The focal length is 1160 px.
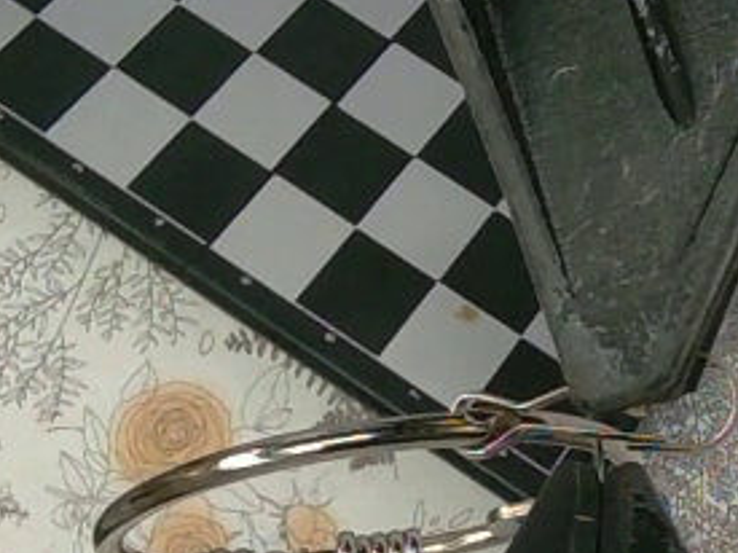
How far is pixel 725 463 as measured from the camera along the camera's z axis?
405 millimetres

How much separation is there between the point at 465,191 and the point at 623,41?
0.952 ft

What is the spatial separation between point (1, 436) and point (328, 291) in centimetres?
11.9

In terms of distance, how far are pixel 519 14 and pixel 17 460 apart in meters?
0.316

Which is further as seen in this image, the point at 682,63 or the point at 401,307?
the point at 401,307

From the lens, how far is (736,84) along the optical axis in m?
0.134

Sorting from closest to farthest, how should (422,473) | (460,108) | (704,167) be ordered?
(704,167) < (422,473) < (460,108)

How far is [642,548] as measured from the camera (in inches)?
4.20

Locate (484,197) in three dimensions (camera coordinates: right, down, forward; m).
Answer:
(0.043, -0.029, 0.428)

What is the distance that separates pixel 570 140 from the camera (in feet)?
0.461

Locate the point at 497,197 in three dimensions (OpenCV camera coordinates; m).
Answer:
(0.048, -0.029, 0.427)

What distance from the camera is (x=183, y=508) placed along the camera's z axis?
40.5cm

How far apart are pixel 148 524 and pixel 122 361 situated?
6.0cm

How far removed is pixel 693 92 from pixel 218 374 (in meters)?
0.309

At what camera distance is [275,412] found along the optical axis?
0.419m

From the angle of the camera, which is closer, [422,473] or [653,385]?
[653,385]

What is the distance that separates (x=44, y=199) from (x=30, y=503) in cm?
11.3

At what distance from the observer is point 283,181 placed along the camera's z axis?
0.432 m

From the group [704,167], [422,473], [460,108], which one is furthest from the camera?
[460,108]

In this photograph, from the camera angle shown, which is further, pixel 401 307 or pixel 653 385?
pixel 401 307

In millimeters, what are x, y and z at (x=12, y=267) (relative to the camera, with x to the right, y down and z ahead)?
(-123, -2, 444)

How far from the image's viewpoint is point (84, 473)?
0.412m

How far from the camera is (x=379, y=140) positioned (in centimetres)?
43.8
